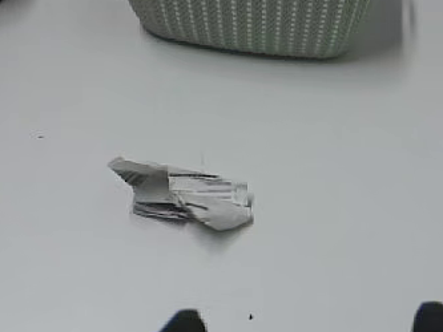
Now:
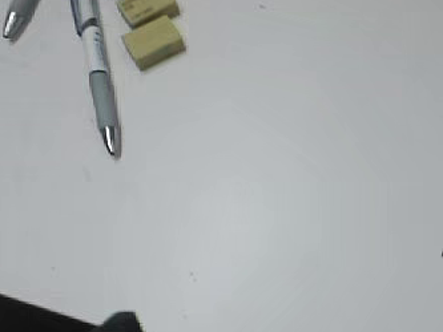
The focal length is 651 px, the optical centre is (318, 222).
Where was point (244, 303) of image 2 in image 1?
out of view
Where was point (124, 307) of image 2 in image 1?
out of view
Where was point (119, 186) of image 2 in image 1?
out of view
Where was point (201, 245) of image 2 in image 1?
out of view
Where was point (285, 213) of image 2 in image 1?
[90, 310]
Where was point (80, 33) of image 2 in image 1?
out of view
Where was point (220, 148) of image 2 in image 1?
[13, 265]
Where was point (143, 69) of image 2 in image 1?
out of view
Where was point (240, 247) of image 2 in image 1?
out of view
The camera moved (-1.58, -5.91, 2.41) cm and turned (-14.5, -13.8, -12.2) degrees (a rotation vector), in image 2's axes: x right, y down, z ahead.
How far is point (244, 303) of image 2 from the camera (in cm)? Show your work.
Match in image 1: out of view, so can't triangulate
Estimated depth ≈ 33.9 cm
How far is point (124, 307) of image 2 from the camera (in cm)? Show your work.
Match in image 1: out of view, so can't triangulate
Estimated depth ≈ 33.9 cm
